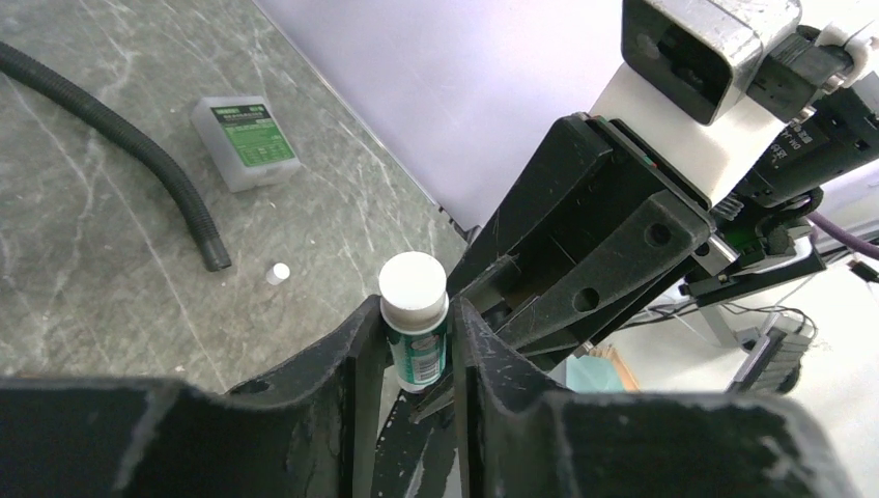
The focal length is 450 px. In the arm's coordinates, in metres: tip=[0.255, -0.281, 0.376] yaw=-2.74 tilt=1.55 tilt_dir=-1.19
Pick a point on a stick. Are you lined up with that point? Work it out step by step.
Stick: at (413, 285)
Spot straight below the gripper: (136, 470)
Gap right in the picture ~ -0.017 m, after correcting for the viewing angle (in raw pixels, the point is right of the landing spot)
Gap up in the picture ~ -0.010 m, after correcting for the viewing angle (in raw pixels, the point is above the landing spot)
Picture right, in the arm's axes = (cos(yaw), sin(yaw)) = (cos(-2.74), sin(-2.74)) = (-0.920, -0.391)
Picture up, in the arm's axes = (-sin(yaw), cos(yaw)) = (0.391, -0.920)
Move = gap right * picture right + gap up * picture up = -0.017 * (-0.920, -0.391) + (-0.010) * (0.391, -0.920) = (0.012, 0.016) m
New position = tip + move = (0.255, -0.281) + (0.012, 0.016) = (0.267, -0.265) m
Distance to move = sqrt(0.012**2 + 0.016**2) = 0.02000 m
Lined up (within 0.02 m)? 0.02000 >= 0.02, so no
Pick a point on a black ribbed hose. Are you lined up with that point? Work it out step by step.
Black ribbed hose: at (144, 148)
Spot straight below the gripper: (136, 470)
Gap right in the picture ~ -0.109 m
Gap up in the picture ~ 0.280 m
Picture right, in the arm's axes = (cos(yaw), sin(yaw)) = (cos(-2.74), sin(-2.74)) = (-0.920, -0.391)
Picture up, in the arm's axes = (-sin(yaw), cos(yaw)) = (0.391, -0.920)
Move = gap right * picture right + gap up * picture up = -0.109 * (-0.920, -0.391) + 0.280 * (0.391, -0.920) = (0.210, -0.215) m
New position = tip + move = (0.255, -0.281) + (0.210, -0.215) = (0.465, -0.496) m
Distance to move = sqrt(0.210**2 + (-0.215)**2) = 0.301 m
Lined up (within 0.02 m)? 0.301 >= 0.02, so no
